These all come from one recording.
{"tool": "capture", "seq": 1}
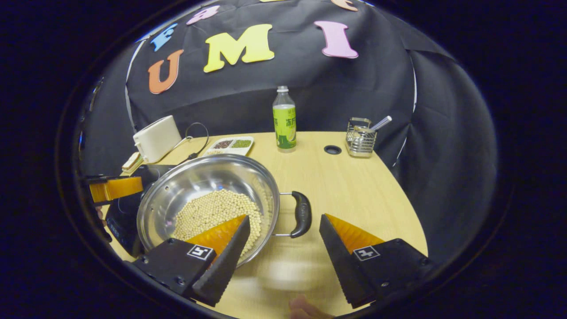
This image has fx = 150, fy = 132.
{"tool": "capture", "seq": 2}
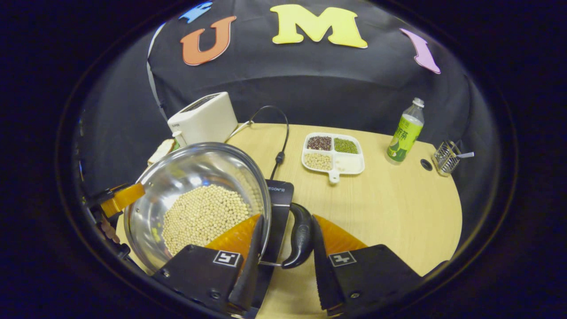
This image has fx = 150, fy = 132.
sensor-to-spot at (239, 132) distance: 47.8 centimetres
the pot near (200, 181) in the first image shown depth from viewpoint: 28.0 centimetres
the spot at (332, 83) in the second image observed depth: 43.3 centimetres
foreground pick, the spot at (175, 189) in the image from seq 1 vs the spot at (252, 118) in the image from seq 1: The spot at (175, 189) in the image from seq 1
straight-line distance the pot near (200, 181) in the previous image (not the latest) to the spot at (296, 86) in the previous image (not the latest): 55.9 centimetres
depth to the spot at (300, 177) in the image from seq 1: 33.2 centimetres
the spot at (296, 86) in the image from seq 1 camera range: 54.2 centimetres
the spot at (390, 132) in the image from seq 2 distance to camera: 51.0 centimetres
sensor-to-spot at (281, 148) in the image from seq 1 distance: 42.3 centimetres
